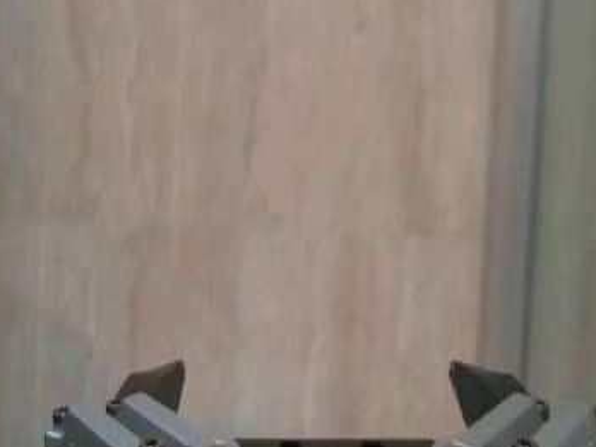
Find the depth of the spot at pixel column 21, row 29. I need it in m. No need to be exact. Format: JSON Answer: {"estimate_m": 0.51}
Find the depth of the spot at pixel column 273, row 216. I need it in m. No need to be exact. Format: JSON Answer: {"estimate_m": 0.58}
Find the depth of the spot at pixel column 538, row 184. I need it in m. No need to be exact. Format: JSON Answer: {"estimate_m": 0.60}
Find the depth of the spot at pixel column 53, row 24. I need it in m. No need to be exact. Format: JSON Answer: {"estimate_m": 0.52}
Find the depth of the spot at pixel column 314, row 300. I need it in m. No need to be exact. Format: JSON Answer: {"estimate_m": 0.59}
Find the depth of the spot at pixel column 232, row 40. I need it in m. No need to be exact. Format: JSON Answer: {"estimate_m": 0.55}
